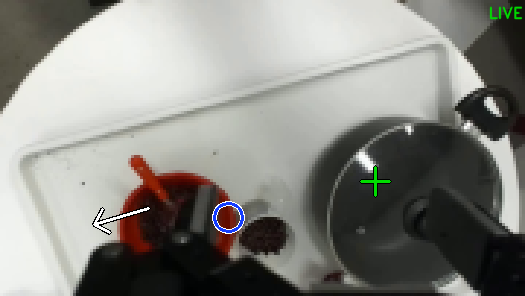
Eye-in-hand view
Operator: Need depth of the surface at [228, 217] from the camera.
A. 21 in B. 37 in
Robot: A
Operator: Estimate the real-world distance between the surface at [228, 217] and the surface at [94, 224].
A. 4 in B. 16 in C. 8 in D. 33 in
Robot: C
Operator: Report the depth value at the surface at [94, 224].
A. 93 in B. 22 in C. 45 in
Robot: B
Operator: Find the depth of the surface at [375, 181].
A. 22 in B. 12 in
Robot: A
